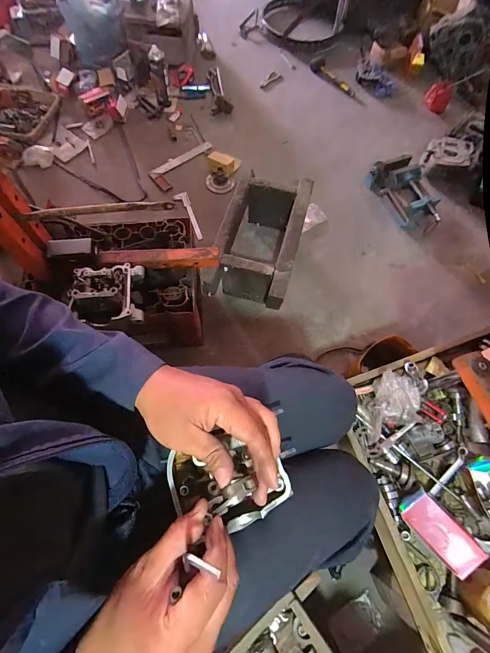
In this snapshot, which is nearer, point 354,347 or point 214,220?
point 354,347

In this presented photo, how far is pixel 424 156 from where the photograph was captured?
4.492ft

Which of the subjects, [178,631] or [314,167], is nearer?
[178,631]

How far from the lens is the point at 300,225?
3.274ft

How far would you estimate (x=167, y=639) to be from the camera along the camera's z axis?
0.206m

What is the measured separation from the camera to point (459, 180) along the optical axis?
4.337 feet

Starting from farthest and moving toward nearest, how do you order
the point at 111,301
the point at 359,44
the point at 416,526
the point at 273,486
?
the point at 359,44
the point at 111,301
the point at 416,526
the point at 273,486

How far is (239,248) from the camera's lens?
1.164 meters

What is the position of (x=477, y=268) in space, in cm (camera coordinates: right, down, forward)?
(89.7, -22.4, 120.8)

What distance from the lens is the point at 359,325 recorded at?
3.545ft

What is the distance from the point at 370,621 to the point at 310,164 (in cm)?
168.8

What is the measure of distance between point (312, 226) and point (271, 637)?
121.5 cm

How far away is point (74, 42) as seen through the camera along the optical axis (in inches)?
58.73

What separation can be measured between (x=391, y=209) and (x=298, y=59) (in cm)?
109.4

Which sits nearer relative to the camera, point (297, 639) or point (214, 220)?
point (297, 639)

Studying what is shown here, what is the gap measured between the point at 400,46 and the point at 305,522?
2.281m

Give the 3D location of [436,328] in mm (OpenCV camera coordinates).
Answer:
(679, 6, 1109)

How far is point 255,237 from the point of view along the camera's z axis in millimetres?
1209

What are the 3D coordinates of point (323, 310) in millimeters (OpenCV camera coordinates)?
(280, -58, 1111)

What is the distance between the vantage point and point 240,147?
1.485m

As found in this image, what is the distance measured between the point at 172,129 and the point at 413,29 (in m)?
1.484

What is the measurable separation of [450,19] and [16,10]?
7.056ft

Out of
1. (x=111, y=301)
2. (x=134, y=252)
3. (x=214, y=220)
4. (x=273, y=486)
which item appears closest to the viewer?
(x=273, y=486)
